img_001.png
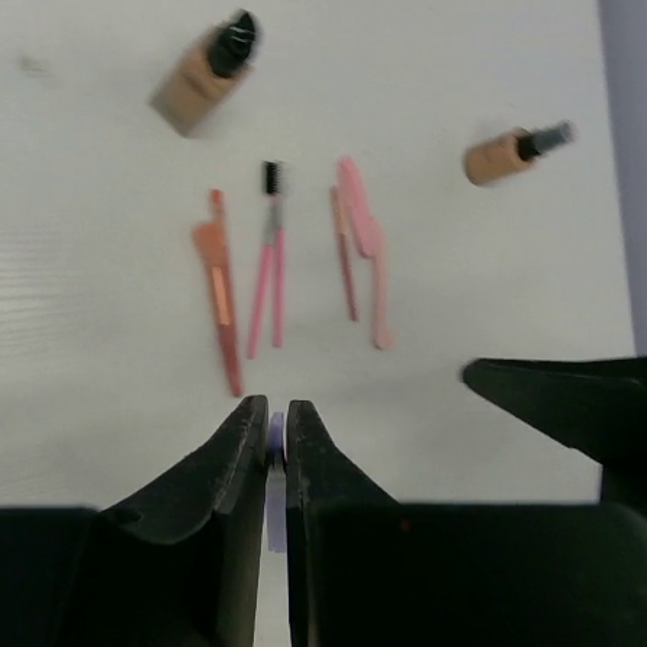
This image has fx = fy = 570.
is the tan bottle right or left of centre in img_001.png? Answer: left
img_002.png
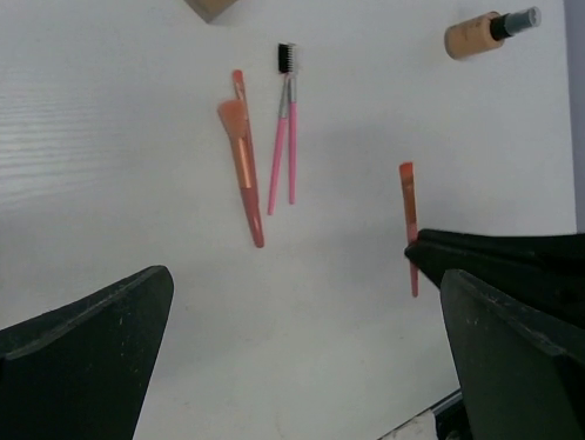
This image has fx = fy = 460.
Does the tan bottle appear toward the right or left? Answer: right
